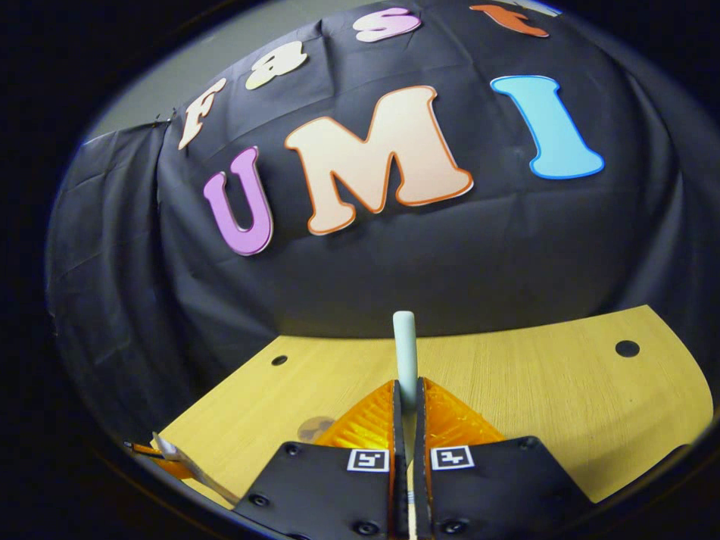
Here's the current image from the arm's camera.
Is the camera closer to the toothbrush at 404,347 than to point 508,215? Answer in JSON.
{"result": true}
quick q: point 285,190 farther from cam than point 434,115? Answer in JSON.
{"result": true}
farther from camera: point 356,322 than point 353,374? Answer in JSON.
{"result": true}
Which lies at the greater depth: point 351,233 or point 504,379? Answer in JSON.
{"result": "point 351,233"}
So how far is the toothbrush at 404,347 from point 508,215? (Unit: millimeters) Answer in JSON.
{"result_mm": 384}
Between point 434,115 and point 285,190, what's the distance? (Unit: millimeters) Answer in JSON.
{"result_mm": 373}
How far does point 504,379 sit from point 351,233? (Unit: millimeters) Answer in JSON.
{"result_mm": 445}
